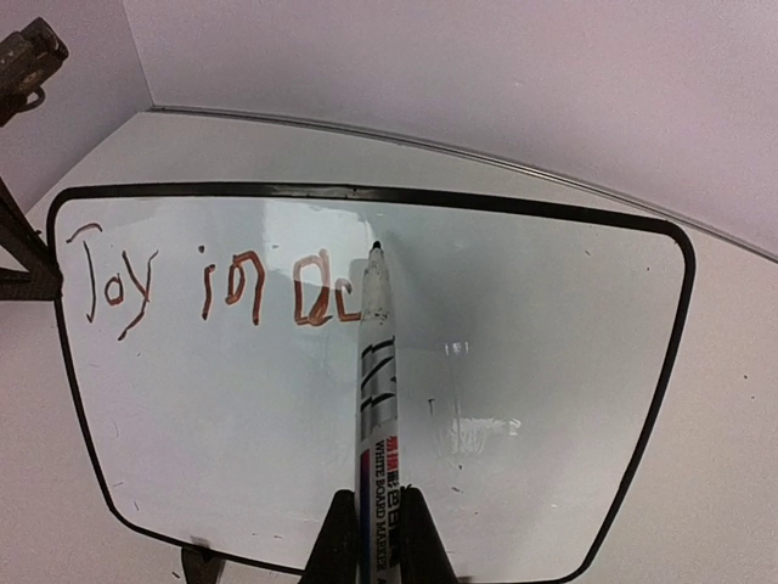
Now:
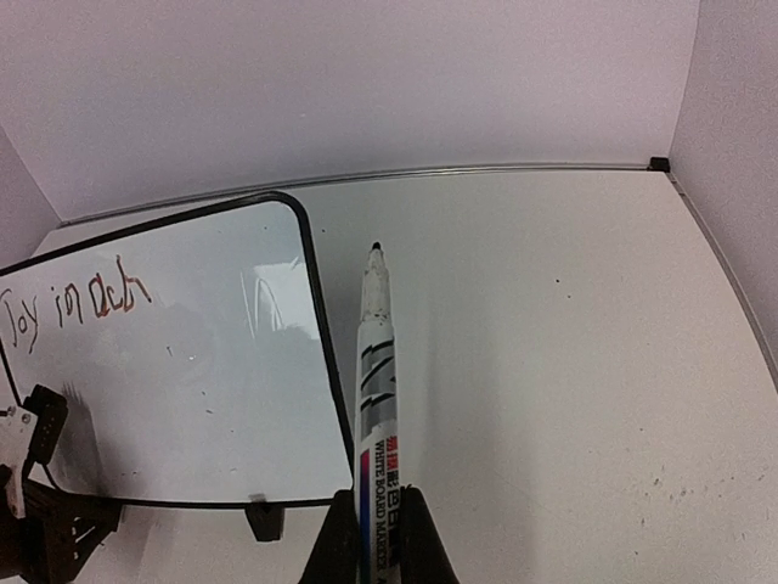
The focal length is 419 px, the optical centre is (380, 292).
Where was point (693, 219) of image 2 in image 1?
out of view
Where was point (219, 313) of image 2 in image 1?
[538, 365]
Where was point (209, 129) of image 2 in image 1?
[390, 53]
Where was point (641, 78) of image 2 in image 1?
out of view
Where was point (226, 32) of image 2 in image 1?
out of view
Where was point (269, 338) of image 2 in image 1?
[583, 413]
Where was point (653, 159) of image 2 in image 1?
out of view
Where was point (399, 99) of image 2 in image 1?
[626, 107]
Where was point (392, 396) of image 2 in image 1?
on the gripper
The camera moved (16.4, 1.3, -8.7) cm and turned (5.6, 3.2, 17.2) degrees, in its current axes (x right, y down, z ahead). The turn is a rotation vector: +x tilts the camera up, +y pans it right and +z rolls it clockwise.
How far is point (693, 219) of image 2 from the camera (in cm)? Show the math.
Match in image 1: out of view, so can't triangulate
Estimated depth ≈ 41.7 cm
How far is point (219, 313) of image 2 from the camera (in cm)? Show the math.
Match in image 1: (538, 365)
Lens distortion: too large to triangulate
Estimated depth ≈ 24.9 cm
